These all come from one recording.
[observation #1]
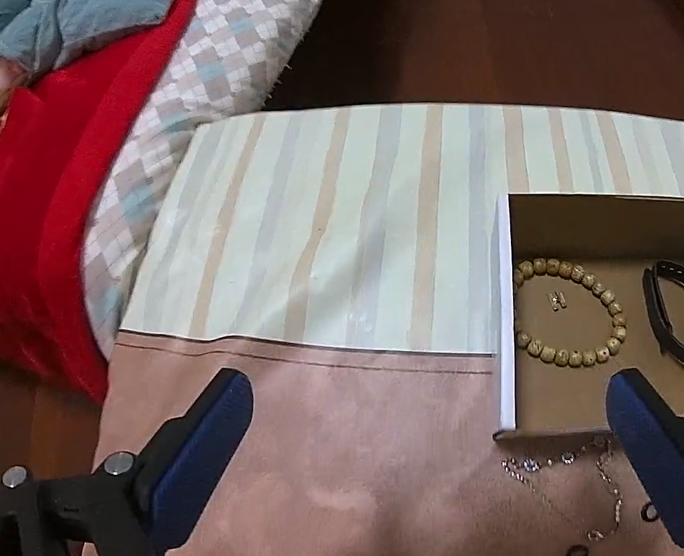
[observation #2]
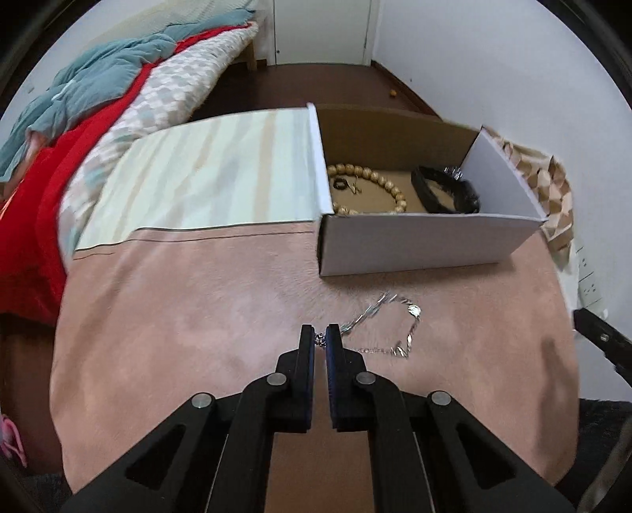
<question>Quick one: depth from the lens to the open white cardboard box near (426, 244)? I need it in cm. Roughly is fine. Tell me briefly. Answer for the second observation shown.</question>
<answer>Roughly 14 centimeters.</answer>
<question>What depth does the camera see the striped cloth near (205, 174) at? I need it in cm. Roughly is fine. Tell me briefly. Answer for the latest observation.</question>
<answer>I'd say 22 centimeters.</answer>
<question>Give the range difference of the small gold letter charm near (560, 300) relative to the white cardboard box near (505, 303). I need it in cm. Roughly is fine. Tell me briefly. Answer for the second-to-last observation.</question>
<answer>It's 6 centimeters deeper.</answer>
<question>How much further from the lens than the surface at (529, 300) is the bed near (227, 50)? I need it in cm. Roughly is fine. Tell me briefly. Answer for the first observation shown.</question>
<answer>Estimated 19 centimeters.</answer>
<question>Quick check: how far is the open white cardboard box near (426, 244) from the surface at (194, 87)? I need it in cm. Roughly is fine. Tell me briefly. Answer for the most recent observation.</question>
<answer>Around 59 centimeters, point to point.</answer>
